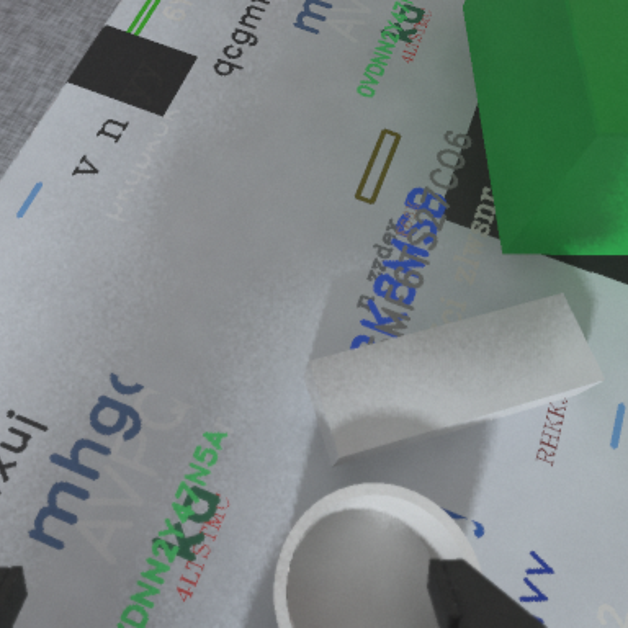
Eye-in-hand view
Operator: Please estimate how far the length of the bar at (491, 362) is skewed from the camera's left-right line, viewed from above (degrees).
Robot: roughly 17°
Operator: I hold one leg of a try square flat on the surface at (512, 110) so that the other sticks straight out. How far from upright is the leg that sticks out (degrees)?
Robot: roughly 90°
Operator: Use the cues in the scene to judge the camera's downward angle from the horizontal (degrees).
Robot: roughly 68°
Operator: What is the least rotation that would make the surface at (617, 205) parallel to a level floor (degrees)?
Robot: roughly 90°
